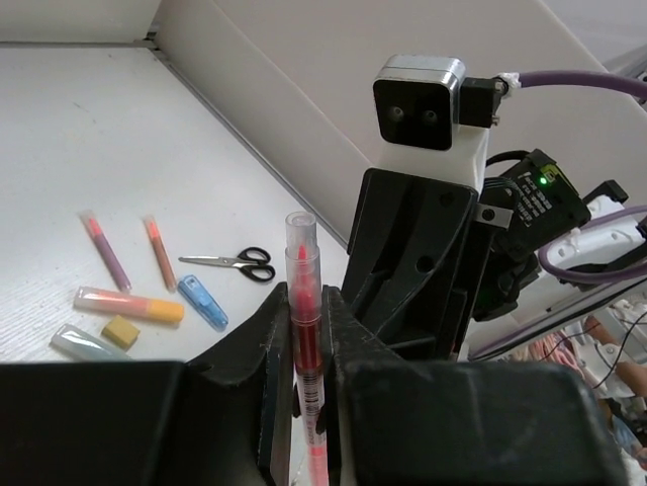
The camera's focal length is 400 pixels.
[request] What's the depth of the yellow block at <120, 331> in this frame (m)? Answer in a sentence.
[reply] The yellow block at <120, 331> appears at a camera distance of 0.43 meters.
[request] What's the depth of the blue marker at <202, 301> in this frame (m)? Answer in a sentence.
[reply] The blue marker at <202, 301> appears at a camera distance of 0.52 meters.
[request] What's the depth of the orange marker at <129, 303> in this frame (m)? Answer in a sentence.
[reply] The orange marker at <129, 303> appears at a camera distance of 0.45 meters.
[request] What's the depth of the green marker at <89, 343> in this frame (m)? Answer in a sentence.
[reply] The green marker at <89, 343> appears at a camera distance of 0.40 meters.
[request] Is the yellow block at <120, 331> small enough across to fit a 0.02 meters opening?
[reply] No
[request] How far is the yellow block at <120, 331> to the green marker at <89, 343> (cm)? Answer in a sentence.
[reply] The green marker at <89, 343> lies at a distance from the yellow block at <120, 331> of about 3 centimeters.
